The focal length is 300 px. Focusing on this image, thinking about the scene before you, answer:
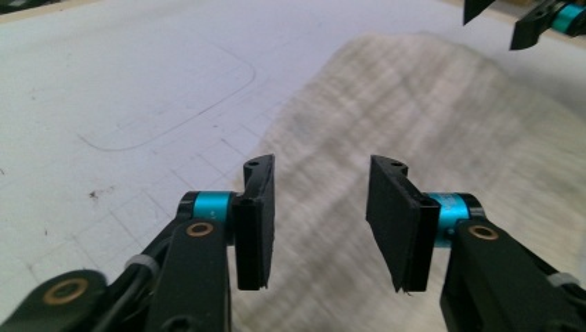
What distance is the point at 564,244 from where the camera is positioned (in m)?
0.173

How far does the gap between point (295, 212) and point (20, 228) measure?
140 millimetres

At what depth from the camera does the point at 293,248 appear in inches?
6.15

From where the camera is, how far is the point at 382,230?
0.314 ft

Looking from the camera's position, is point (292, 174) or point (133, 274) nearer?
point (133, 274)

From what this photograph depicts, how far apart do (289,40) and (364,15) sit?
0.124 m

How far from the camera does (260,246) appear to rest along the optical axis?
0.250ft

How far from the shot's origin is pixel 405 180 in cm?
8.8

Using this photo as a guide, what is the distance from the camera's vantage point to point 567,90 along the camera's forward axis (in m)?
0.293

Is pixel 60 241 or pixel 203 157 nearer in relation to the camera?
pixel 60 241

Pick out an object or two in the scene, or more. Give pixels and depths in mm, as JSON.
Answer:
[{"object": "cloth", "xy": [429, 125], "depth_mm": 236}]

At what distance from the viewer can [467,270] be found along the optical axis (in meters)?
0.063

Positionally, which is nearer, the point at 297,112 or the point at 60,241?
the point at 60,241

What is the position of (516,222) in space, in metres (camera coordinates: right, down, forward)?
(0.135, 0.034, 0.181)

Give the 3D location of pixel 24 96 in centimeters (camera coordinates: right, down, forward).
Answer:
(-19.6, -5.1, 21.7)

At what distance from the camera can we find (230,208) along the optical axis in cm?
8.0

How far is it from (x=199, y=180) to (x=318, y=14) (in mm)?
275

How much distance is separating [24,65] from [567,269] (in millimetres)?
399
